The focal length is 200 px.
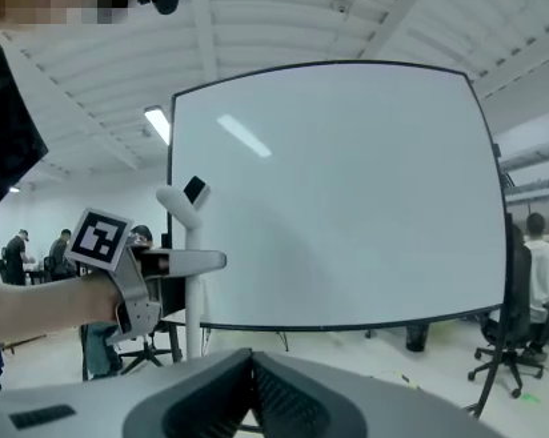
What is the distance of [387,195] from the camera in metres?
0.565

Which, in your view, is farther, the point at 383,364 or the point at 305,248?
the point at 383,364

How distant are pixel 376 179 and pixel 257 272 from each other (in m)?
0.448

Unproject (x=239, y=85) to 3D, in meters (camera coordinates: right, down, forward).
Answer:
(-0.118, -0.492, 0.677)

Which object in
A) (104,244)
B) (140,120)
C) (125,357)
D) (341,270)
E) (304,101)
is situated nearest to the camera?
(104,244)

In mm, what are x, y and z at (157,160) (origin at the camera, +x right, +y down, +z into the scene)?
(-2181, -1177, 3442)

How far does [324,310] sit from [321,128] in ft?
1.809

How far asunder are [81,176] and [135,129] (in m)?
2.018

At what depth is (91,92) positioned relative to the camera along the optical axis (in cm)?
158.0

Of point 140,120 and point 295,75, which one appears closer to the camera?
point 295,75

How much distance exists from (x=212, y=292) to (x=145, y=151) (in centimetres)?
365.6

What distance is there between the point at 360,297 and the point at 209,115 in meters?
0.778

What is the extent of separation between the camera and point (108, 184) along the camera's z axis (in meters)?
3.207

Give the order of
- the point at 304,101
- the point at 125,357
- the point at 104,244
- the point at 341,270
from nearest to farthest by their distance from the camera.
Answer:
the point at 104,244 < the point at 341,270 < the point at 304,101 < the point at 125,357

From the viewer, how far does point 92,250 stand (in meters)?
0.159

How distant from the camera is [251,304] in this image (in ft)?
1.867

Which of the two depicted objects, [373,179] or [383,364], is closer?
[373,179]

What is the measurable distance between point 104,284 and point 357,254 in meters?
0.574

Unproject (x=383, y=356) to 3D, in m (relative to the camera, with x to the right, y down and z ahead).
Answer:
(1.050, 1.230, 1.517)

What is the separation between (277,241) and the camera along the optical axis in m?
0.585

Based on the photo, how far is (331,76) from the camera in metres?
0.637

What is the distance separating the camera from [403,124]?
0.586 metres

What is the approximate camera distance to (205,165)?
0.648 m
